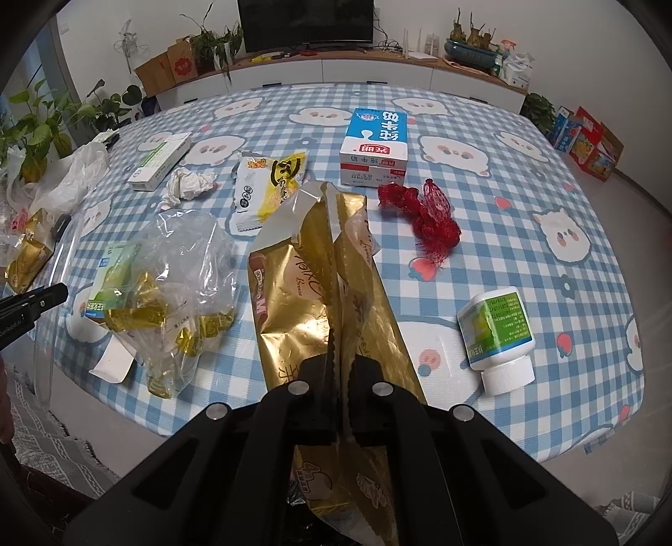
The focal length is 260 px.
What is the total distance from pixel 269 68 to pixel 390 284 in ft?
4.75

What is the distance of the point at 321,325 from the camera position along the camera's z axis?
127 millimetres

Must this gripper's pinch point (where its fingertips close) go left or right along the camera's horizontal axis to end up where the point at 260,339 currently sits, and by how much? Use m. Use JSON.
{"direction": "left", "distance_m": 0.045}

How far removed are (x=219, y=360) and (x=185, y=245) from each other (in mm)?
88

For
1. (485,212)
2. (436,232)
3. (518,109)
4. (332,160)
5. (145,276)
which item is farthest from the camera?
(518,109)

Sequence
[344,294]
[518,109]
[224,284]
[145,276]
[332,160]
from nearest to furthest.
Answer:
[344,294]
[145,276]
[224,284]
[332,160]
[518,109]

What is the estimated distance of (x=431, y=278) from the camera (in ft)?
0.67

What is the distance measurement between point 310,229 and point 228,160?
0.26m

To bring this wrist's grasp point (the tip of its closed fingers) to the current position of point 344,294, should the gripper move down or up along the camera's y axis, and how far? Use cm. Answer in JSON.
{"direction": "up", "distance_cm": 2.8}

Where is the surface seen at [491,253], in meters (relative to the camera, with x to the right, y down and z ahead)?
(0.140, -0.019, 0.215)

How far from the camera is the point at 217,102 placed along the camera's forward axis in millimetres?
423

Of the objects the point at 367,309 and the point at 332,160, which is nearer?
the point at 367,309

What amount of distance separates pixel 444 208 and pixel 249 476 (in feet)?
0.76

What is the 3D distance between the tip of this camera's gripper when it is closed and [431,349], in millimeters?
79

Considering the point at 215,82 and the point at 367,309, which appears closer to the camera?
the point at 367,309

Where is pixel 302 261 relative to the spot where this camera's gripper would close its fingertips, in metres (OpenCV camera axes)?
(-0.022, -0.043, 0.002)

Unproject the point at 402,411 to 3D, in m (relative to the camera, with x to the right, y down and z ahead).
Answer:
(0.018, 0.041, 0.068)

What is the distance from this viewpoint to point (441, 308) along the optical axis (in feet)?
0.62

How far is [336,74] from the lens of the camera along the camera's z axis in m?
1.06

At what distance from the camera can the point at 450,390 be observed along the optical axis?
6.22 inches

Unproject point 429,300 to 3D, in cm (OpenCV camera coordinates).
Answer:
(6.8, 2.1, 19.3)

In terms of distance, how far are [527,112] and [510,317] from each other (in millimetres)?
1702

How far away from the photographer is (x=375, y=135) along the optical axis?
0.792 feet

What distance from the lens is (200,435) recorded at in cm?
5.3

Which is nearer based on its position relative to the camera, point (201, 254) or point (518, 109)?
point (201, 254)

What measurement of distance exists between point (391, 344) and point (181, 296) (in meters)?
0.14

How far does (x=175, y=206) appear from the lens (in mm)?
255
